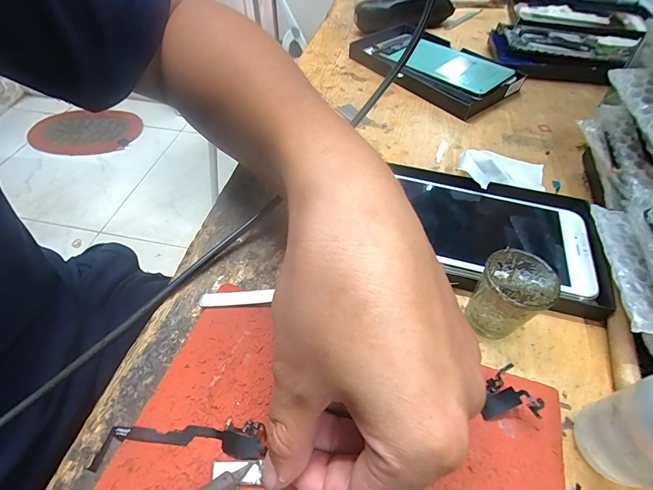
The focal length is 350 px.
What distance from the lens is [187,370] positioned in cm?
19.2

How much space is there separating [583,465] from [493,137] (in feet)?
0.856

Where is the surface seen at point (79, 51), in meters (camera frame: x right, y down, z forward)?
(-0.150, -0.117, 0.213)

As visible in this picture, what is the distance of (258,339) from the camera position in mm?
204

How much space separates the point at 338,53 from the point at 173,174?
108.3 centimetres

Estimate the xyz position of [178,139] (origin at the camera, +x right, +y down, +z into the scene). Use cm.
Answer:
(-62.5, -44.8, 148.9)

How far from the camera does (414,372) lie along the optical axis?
0.358 ft

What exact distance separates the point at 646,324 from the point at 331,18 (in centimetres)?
51.0

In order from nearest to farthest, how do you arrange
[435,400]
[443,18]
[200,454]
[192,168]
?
[435,400] < [200,454] < [443,18] < [192,168]

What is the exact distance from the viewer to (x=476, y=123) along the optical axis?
0.340 meters

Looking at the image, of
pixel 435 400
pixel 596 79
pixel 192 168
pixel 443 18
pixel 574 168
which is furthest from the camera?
pixel 192 168

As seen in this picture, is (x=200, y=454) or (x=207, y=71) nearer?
(x=200, y=454)

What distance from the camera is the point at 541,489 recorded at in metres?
0.161

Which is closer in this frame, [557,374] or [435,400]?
[435,400]

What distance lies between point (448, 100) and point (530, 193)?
141 millimetres

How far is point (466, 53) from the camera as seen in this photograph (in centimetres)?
39.7

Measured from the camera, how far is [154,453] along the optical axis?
16.8 cm

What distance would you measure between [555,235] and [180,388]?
26.9 cm

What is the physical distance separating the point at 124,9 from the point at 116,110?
152.3cm

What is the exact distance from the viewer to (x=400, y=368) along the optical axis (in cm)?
10.8

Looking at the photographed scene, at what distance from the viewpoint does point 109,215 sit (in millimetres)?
1216

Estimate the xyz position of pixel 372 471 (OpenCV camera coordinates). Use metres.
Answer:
(0.016, 0.077, 0.120)

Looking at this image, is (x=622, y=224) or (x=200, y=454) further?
(x=622, y=224)
